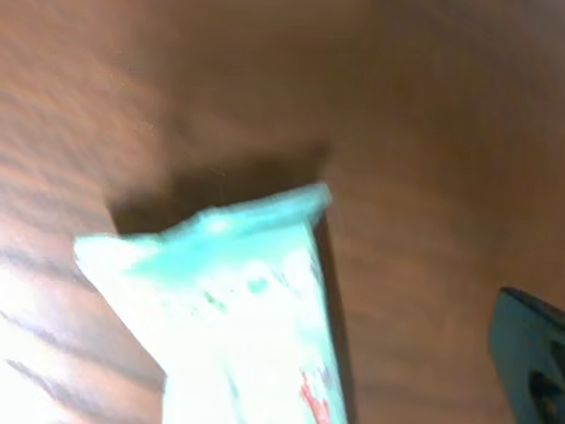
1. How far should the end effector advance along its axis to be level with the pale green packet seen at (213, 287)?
About 6.5 cm, forward only.
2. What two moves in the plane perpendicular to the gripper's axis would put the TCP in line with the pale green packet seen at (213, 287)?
The gripper should go 0.4 cm left and 3.9 cm down.
